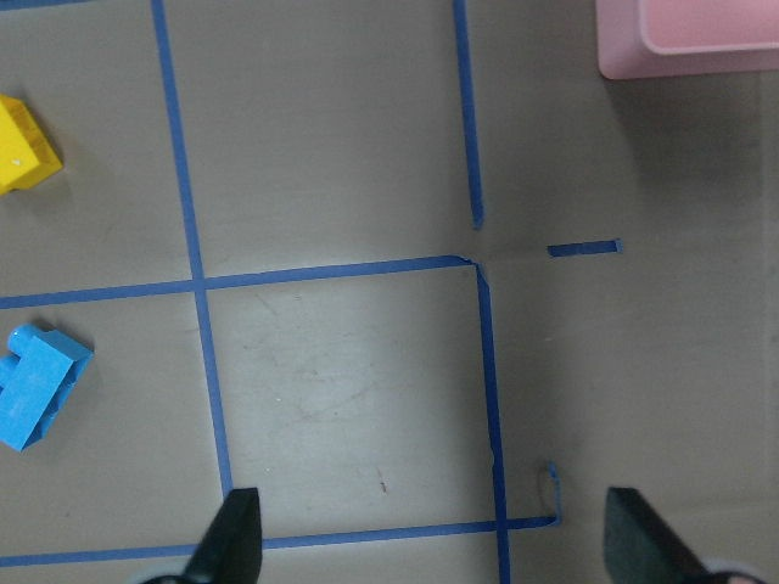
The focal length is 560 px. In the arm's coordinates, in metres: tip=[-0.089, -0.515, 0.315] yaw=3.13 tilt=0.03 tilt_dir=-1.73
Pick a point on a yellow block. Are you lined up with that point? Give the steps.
Yellow block: pixel (28, 158)
Going straight down, the gripper lands at: (408, 330)
Error right in the image ~ -0.293 m
Error up in the image ~ 0.147 m
Image right, in the arm's axes = (cos(yaw), sin(yaw)) = (cos(3.13), sin(3.13)) = (-1.000, 0.012)
Image up, in the arm's axes = (-sin(yaw), cos(yaw)) = (-0.012, -1.000)
Move = error right * image right + error up * image up = -0.293 * (-1.000, 0.012) + 0.147 * (-0.012, -1.000) = (0.291, -0.151) m
Target = tip + move = (-0.089, -0.515) + (0.291, -0.151) = (0.202, -0.666) m
Length of the move = sqrt(0.291**2 + (-0.151)**2) = 0.328 m
Lined up (within 0.02 m)? 0.328 >= 0.02, so no
